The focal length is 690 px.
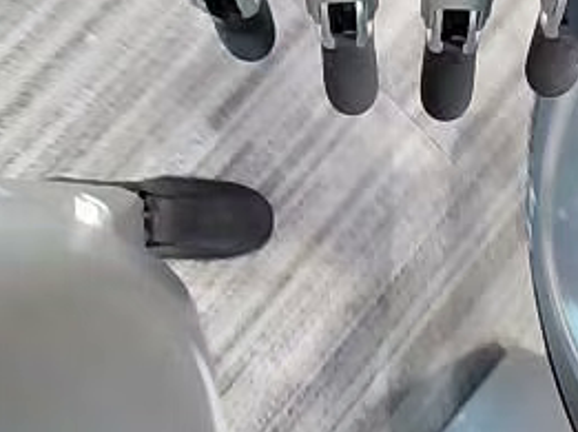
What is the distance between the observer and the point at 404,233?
604mm

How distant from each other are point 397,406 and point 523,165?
251 millimetres

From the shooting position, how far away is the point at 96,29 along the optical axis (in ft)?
1.800

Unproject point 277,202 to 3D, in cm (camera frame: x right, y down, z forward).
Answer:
(-0.7, -1.0, 58.2)

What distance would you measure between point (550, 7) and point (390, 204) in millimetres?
490

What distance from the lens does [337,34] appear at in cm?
16.1

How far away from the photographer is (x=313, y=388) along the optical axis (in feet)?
1.973

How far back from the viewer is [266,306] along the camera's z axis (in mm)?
588

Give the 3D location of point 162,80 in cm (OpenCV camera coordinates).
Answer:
(-9.4, -10.4, 55.8)

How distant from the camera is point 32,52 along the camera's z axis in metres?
0.544

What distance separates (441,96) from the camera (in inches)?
7.10

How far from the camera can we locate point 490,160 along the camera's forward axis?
0.614 m

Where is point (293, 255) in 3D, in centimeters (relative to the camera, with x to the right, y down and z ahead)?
(0.5, 3.4, 58.9)

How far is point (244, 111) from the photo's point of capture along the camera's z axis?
1.872ft

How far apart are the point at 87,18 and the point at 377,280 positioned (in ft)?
1.008
